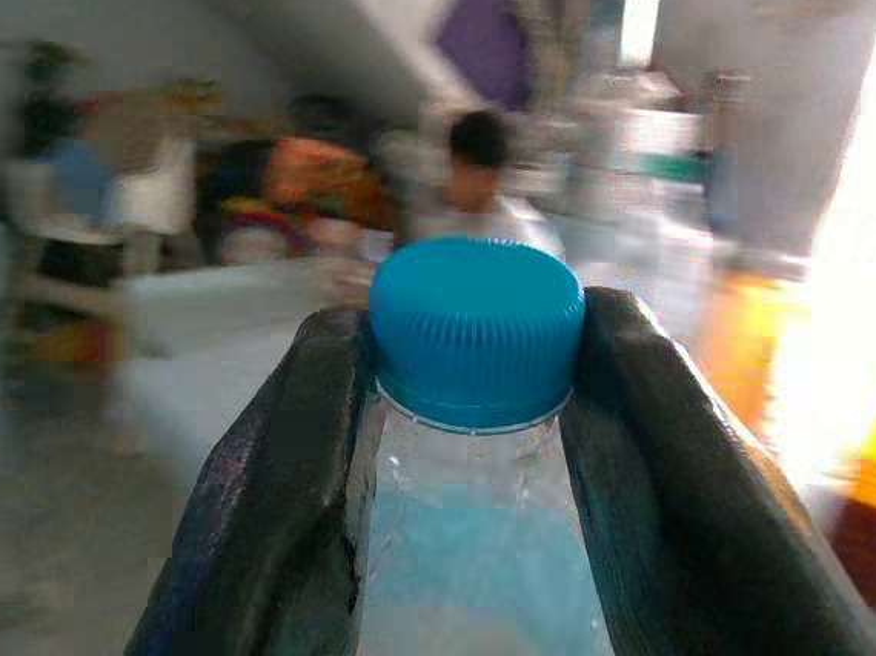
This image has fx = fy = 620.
The width of the blue cap is 2.7 cm.
The Euclidean distance from the bottle located at x=477, y=364 to the blue cap located at x=474, y=318 measures 0.6 cm.
The depth of the bottle is 7.8 cm.
